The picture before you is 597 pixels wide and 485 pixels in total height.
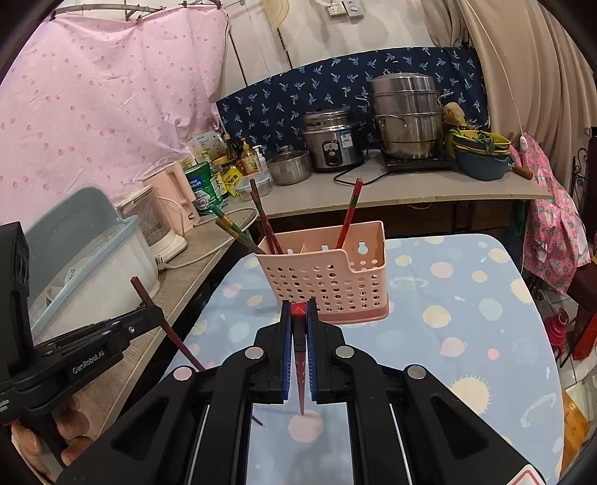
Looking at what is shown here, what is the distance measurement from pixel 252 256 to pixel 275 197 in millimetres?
315

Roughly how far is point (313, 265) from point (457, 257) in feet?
1.052

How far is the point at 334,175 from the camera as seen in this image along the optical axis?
2.972ft

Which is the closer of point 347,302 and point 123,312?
point 347,302

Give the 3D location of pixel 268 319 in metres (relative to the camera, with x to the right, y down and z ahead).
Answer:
(-0.060, 0.130, 0.419)

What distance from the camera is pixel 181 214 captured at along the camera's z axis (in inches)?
27.78

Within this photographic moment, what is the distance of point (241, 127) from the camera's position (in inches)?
46.20

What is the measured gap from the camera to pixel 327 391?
0.063 meters

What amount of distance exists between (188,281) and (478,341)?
57.7 centimetres

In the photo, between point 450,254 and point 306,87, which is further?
point 306,87

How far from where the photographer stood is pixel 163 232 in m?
0.634

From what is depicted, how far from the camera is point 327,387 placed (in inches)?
2.53

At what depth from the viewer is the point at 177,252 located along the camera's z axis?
0.609m

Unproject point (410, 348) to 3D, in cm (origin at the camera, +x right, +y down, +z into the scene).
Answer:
(15.9, 14.2, 28.8)

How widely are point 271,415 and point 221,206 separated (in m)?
0.843

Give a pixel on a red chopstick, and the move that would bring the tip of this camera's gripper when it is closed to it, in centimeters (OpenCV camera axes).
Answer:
[299, 336], offset (-0.2, 0.6, -1.8)

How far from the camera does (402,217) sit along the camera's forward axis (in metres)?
0.737

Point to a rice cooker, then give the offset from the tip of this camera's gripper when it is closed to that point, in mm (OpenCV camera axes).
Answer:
(332,140), offset (126, -473, 708)

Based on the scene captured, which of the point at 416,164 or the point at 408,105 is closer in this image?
the point at 408,105
